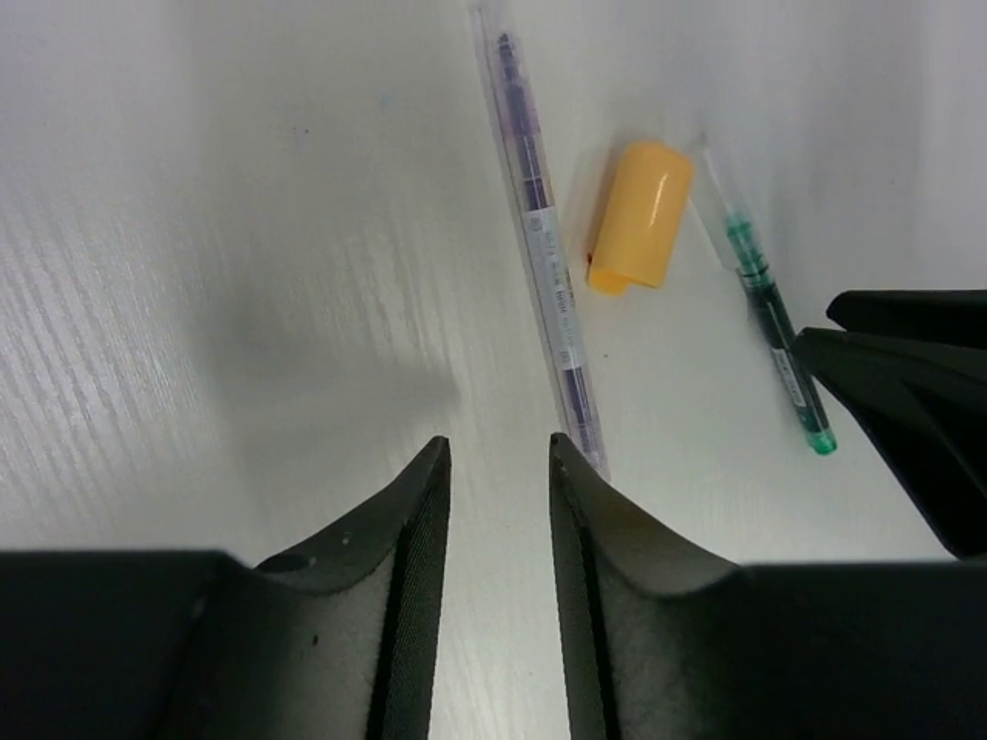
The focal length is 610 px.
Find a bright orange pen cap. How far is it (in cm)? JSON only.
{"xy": [637, 216], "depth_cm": 17.3}
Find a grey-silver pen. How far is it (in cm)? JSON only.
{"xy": [540, 253], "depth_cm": 17.9}
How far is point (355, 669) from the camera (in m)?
0.061
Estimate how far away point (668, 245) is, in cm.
18.0
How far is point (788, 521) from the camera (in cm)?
25.6
